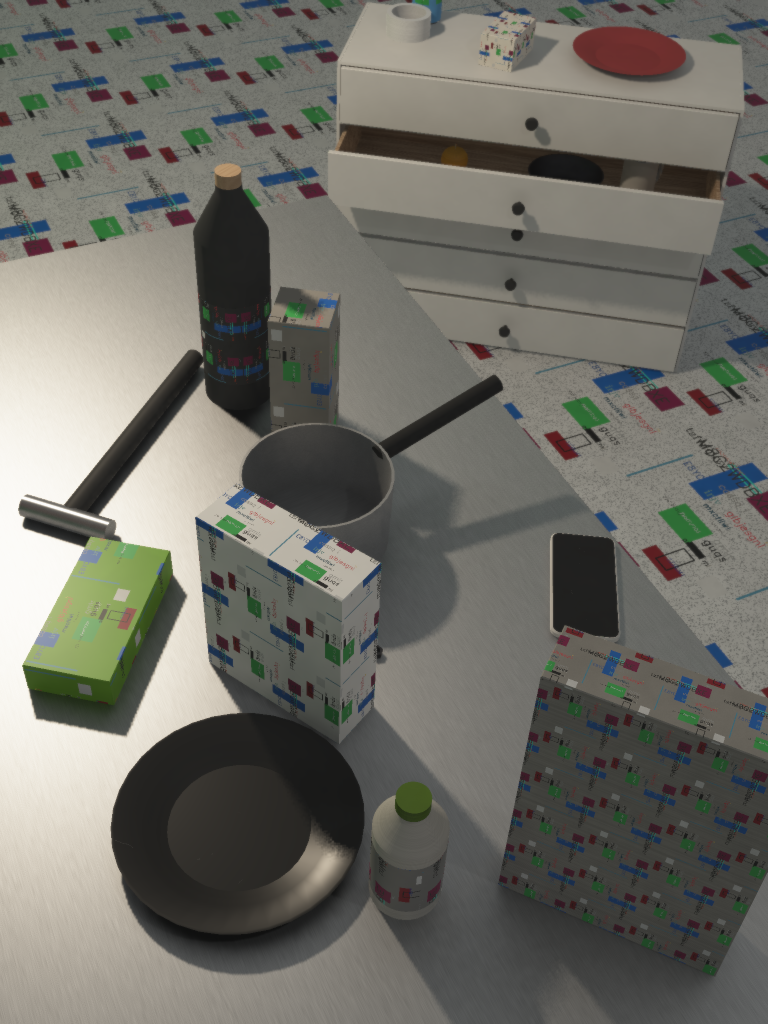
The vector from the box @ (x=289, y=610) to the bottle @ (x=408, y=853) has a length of 0.24 metres.
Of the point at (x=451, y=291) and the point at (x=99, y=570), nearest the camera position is the point at (x=99, y=570).
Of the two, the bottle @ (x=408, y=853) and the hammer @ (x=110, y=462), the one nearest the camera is the bottle.
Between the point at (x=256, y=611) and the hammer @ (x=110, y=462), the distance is 0.39 metres.
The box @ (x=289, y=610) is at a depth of 1.12 metres.
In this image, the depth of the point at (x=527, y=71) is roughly 2.59 metres.
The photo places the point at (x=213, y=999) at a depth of 1.02 metres.
